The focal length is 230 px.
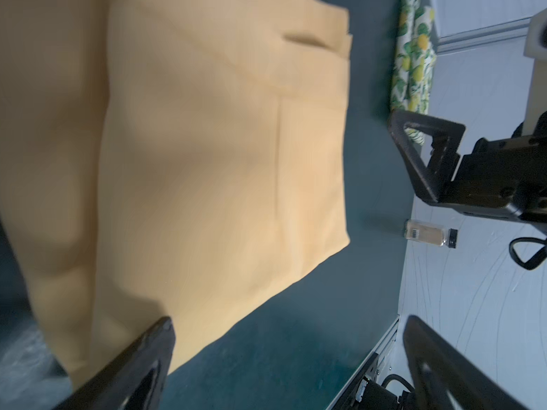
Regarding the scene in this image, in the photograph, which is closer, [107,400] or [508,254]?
[107,400]

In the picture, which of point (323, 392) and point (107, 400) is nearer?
point (107, 400)

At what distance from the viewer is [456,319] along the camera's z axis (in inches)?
22.45

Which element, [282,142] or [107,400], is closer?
[107,400]

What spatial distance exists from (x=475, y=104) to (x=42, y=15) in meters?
0.775

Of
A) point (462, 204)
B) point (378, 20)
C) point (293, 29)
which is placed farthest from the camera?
point (378, 20)

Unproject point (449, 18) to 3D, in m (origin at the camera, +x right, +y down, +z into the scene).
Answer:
(0.429, -0.424, 0.529)

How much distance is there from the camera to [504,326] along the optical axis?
51.3 cm

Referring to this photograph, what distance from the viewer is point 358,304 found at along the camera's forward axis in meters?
0.388

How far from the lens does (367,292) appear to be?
16.28 inches

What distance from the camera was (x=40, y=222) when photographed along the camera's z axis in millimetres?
91

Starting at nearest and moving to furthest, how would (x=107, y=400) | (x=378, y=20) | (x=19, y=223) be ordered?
(x=107, y=400) → (x=19, y=223) → (x=378, y=20)

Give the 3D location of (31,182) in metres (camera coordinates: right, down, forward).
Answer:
(-0.085, -0.008, 0.089)

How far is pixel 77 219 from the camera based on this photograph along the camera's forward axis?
0.097 m

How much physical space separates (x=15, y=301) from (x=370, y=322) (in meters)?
0.500

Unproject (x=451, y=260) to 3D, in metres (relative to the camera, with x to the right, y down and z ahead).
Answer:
(0.459, 0.134, 0.579)

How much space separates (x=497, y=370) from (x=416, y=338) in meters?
0.713

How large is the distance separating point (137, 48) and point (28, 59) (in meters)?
0.035

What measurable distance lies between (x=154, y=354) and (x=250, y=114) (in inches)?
3.98

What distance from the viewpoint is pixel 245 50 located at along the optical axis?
11.1 cm

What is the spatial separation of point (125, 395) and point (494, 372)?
0.787 meters

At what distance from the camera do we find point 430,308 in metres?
0.608

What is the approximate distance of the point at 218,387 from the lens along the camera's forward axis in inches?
7.21
